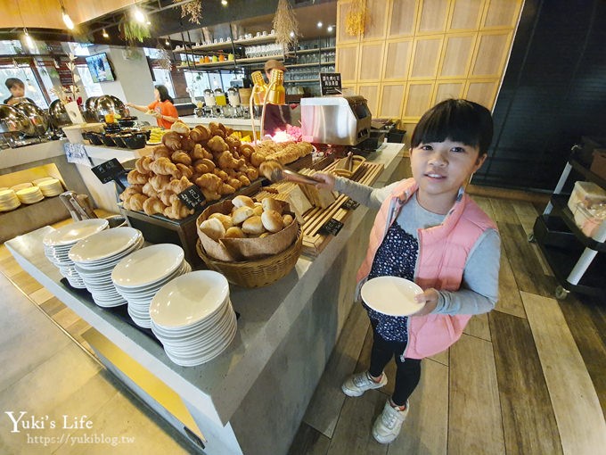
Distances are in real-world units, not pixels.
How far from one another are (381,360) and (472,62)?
5044 mm

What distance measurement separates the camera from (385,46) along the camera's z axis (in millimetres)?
4719

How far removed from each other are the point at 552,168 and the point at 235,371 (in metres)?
5.45

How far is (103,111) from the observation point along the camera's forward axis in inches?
160

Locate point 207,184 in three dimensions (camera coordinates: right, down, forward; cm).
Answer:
(-46, -21, 122)

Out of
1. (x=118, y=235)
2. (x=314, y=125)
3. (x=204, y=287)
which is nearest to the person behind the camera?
(x=204, y=287)

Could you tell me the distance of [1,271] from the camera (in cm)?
308

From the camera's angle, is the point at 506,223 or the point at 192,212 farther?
the point at 506,223

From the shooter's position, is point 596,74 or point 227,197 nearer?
point 227,197

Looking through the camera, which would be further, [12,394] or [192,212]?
[12,394]

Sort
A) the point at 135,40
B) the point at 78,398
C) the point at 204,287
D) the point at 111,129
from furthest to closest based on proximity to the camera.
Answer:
the point at 135,40, the point at 111,129, the point at 78,398, the point at 204,287

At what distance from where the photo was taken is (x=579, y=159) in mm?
2602

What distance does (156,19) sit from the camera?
6.27 metres

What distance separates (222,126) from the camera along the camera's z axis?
1.59m

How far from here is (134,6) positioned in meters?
4.79

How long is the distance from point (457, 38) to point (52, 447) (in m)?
6.56

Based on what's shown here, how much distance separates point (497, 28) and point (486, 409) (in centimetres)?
513

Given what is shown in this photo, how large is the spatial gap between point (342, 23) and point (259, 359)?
19.6ft

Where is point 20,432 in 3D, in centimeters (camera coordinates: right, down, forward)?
(-178, 129, 162)

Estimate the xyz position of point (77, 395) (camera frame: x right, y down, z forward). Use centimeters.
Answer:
(-156, 116, 177)

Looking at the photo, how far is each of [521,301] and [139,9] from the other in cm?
706

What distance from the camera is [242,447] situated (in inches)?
39.3

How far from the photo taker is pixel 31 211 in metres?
3.84
